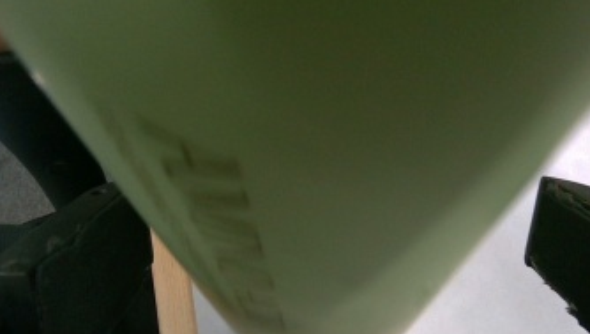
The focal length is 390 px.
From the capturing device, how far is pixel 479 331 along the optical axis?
17.2cm

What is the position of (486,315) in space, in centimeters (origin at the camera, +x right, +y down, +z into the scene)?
(8.9, 6.9, 17.6)

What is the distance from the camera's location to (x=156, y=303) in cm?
18.8

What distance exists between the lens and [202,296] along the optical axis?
0.614 ft

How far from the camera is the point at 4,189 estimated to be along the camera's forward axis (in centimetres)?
105.1

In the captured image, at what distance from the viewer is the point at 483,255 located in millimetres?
193

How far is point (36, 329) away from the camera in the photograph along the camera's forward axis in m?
0.057

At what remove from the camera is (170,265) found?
198 mm

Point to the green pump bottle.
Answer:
(318, 121)

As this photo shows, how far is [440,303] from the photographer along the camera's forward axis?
7.12 inches
